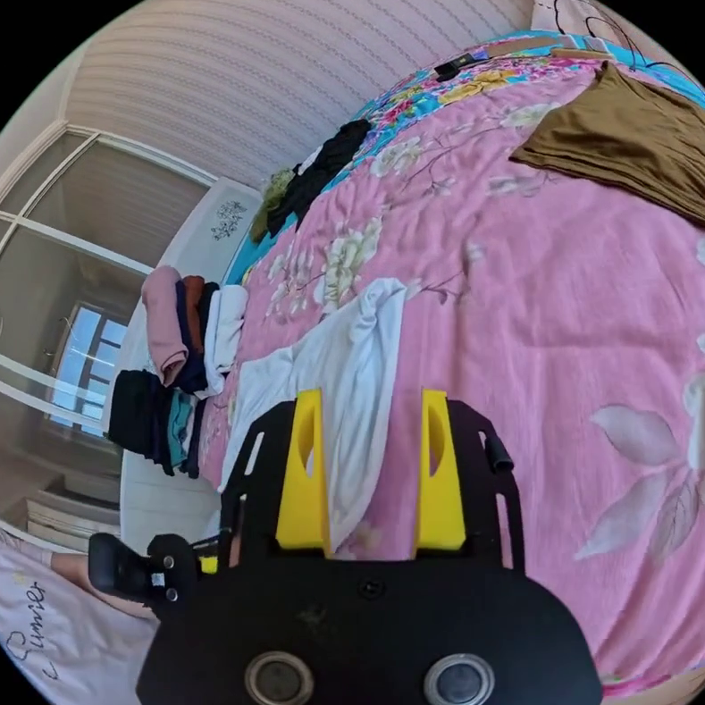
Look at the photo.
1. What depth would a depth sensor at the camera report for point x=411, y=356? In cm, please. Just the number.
19.0
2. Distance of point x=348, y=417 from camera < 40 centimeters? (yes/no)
Yes
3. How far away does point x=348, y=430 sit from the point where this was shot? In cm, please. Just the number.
18.5
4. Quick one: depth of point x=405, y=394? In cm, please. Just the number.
18.1
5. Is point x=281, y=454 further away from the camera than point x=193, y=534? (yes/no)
No
